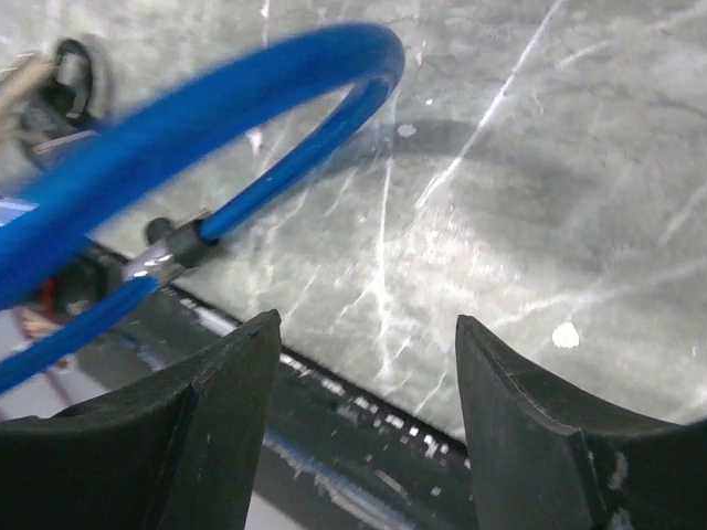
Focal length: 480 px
Operator: Any idea how far the spot at pixel (x=72, y=60) is from the spot at pixel (x=393, y=490)?
1: 33.5 centimeters
2: 17.8 centimeters
Robot: 1
Operator: Quick one: the spot at pixel (x=477, y=247) or the spot at pixel (x=343, y=362), which is farther out from the camera?
1: the spot at pixel (x=343, y=362)
2: the spot at pixel (x=477, y=247)
Robot: 1
Operator: Which object lies further away from the lens, the spot at pixel (x=219, y=32) or the spot at pixel (x=481, y=134)?
1: the spot at pixel (x=481, y=134)
2: the spot at pixel (x=219, y=32)
Robot: 2
